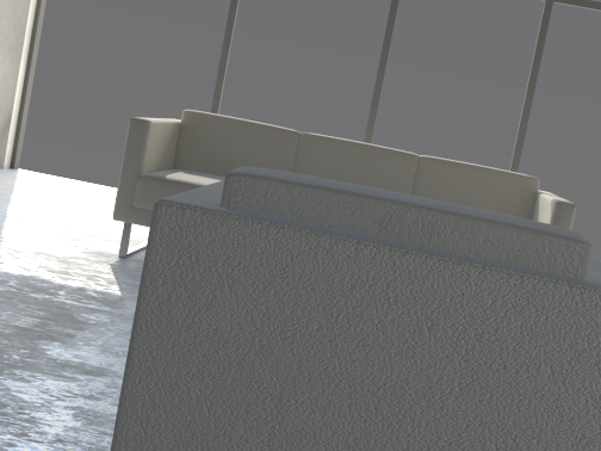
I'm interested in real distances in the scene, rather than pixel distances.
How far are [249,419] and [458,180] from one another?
3.43m

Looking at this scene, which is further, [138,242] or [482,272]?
[138,242]

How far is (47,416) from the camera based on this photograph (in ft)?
7.64

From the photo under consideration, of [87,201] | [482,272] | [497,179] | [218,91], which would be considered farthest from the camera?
[218,91]

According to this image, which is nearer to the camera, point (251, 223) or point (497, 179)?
point (251, 223)

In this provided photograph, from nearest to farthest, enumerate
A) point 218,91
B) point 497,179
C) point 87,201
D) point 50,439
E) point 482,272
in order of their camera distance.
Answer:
point 482,272 < point 50,439 < point 497,179 < point 87,201 < point 218,91

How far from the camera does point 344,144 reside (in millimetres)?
4931

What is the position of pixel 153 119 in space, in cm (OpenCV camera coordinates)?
(-63, -46, 457)

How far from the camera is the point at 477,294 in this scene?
1539 mm

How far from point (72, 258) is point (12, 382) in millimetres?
1768

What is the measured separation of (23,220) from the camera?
4993 mm

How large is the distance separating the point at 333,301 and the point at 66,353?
1479 mm

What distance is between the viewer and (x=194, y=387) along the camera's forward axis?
1.60 metres

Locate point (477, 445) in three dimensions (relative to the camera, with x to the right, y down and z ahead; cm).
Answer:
(26, 32, 156)

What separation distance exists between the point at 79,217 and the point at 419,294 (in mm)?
4085

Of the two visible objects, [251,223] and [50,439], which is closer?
[251,223]

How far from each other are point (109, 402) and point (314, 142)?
2619mm

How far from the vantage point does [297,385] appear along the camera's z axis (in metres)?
1.58

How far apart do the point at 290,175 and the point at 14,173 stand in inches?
215

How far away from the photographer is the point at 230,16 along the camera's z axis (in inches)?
271

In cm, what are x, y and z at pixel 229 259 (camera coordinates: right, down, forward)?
(-11, 5, 157)

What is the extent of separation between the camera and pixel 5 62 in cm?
689

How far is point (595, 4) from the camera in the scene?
6634 millimetres
